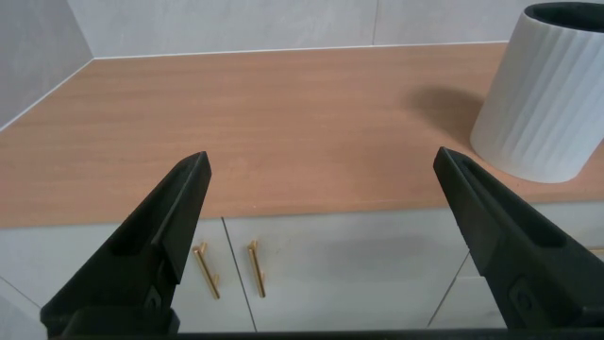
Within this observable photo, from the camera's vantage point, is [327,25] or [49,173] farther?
[327,25]

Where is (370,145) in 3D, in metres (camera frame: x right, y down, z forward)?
(0.117, -0.046, 0.513)

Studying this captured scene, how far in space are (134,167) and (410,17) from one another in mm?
792

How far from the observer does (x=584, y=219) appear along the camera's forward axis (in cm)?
48.3

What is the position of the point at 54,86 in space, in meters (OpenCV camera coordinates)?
(-0.570, -0.200, 0.693)

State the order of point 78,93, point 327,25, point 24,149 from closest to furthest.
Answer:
point 24,149
point 78,93
point 327,25

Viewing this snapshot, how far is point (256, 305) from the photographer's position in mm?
651

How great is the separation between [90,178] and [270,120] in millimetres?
305

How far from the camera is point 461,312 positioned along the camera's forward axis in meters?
0.735

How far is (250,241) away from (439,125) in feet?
1.312

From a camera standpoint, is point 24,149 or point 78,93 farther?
point 78,93

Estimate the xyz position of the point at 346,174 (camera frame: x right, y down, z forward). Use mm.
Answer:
(68, 1, 457)

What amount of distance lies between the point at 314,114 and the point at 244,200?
25.8cm

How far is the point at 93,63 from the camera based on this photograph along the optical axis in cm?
81.2

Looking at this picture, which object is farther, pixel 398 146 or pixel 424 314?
pixel 424 314

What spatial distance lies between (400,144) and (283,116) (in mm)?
223

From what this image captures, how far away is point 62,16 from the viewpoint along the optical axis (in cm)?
72.0

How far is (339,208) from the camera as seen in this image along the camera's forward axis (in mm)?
411

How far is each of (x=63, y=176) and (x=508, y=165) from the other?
66.3 centimetres

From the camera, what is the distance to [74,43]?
753 mm

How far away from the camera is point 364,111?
0.602 meters

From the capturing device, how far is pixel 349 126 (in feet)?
1.840

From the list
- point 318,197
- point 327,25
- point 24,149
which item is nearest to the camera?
point 318,197
